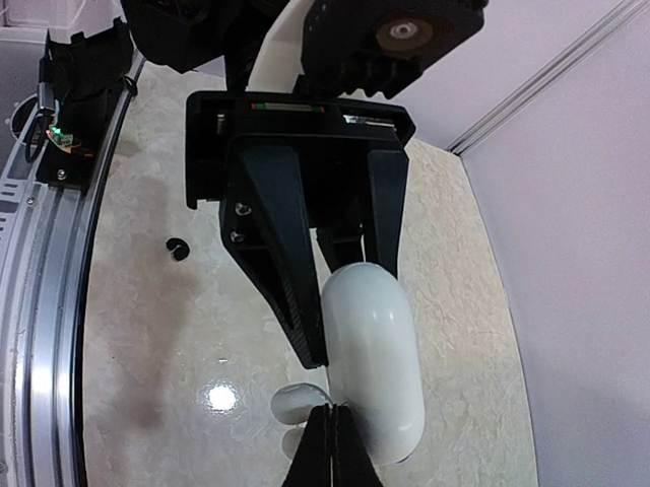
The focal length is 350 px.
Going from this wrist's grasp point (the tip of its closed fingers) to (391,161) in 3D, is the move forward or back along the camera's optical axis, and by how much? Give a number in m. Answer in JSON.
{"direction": "forward", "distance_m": 0.038}

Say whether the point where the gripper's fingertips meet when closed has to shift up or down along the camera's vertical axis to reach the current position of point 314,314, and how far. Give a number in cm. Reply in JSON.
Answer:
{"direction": "up", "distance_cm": 3.0}

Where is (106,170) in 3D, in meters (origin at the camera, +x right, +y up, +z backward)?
(-0.260, 0.084, -0.347)

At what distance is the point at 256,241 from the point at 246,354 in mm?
242

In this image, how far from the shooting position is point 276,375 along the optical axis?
0.353 m

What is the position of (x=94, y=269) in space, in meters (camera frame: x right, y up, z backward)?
(-0.236, -0.027, -0.299)

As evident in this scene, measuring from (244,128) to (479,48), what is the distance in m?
0.639

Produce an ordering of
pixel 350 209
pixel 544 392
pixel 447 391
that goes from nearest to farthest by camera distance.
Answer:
1. pixel 350 209
2. pixel 447 391
3. pixel 544 392

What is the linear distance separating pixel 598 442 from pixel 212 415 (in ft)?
2.098

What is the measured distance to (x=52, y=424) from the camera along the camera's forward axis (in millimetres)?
215

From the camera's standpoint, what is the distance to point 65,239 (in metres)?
0.292

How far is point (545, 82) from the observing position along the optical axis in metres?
0.594

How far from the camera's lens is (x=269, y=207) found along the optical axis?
0.109 meters

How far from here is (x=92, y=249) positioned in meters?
0.308

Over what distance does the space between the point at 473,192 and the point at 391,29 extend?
772 mm

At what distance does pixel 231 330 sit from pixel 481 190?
0.648 m

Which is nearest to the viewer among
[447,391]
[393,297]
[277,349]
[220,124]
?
[393,297]

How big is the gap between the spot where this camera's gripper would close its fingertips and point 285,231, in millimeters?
60

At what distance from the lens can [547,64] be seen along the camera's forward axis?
574 millimetres

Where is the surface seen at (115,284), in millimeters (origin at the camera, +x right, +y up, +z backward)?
(-214, -43, -306)

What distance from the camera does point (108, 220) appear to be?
1.071ft

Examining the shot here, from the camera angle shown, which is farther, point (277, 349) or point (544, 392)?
point (544, 392)

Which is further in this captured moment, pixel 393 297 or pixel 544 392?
pixel 544 392

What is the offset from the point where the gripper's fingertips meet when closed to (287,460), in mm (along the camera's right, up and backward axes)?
(-42, -176, -221)

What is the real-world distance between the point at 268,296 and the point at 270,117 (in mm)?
70

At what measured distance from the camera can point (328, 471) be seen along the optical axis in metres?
0.062

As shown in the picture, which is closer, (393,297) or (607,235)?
(393,297)
